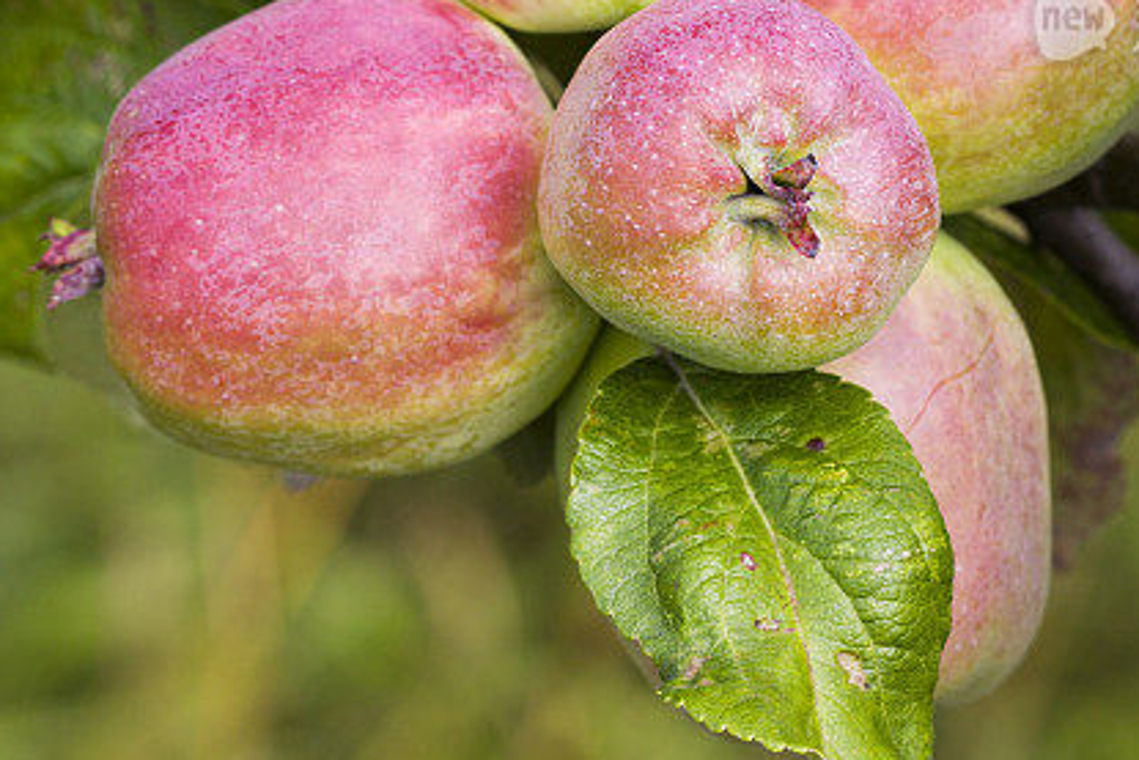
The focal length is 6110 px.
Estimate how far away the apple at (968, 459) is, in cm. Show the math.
Edge pixels: (942, 234), (968, 700)
True span ≈ 5.0 cm
Apparent span = √((968 − 942)² + (700 − 234)²) = 467 px
Depth = focal length × true span / apparent span = 6110 × 5.0 / 467 = 65.4 cm
